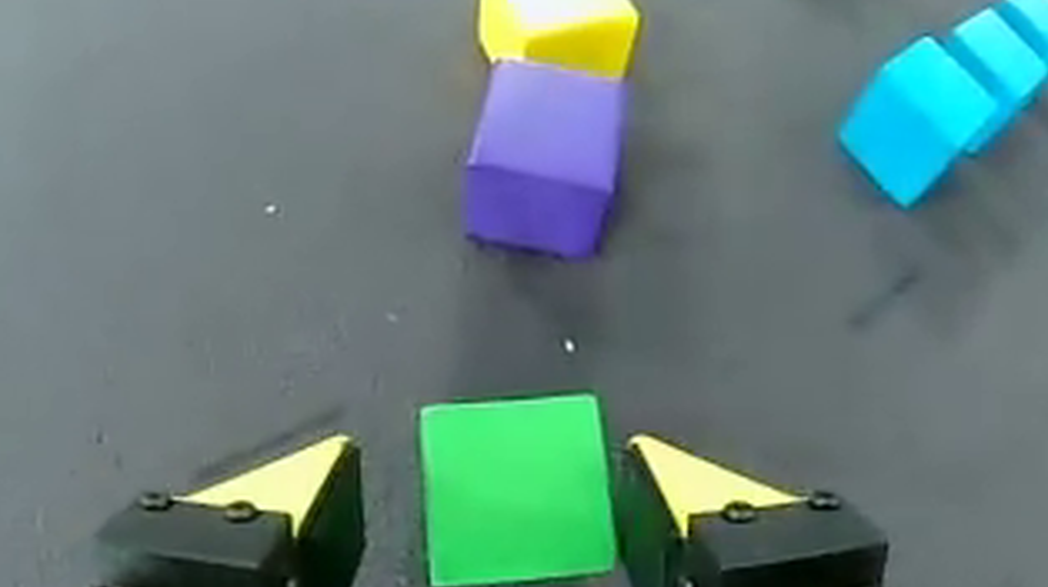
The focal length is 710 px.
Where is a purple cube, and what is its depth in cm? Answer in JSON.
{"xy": [542, 168], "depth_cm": 13.8}
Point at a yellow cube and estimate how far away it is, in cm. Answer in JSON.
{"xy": [555, 8], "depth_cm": 16.2}
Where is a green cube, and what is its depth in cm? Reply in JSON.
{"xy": [518, 485], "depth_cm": 10.5}
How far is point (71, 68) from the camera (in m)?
0.181
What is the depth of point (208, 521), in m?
0.069
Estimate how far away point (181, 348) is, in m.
0.141
